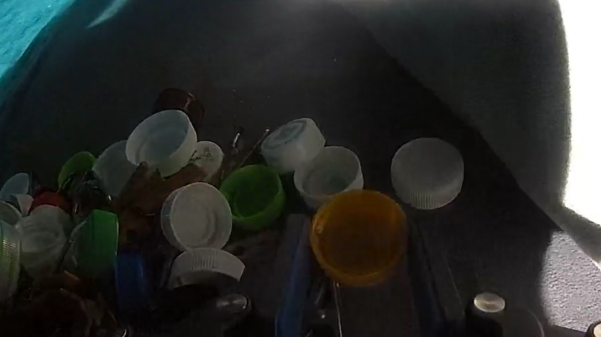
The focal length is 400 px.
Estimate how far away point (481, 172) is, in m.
0.178
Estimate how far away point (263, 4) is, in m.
0.316
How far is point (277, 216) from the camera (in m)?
0.170
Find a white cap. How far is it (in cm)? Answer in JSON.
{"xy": [425, 165], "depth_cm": 17.6}
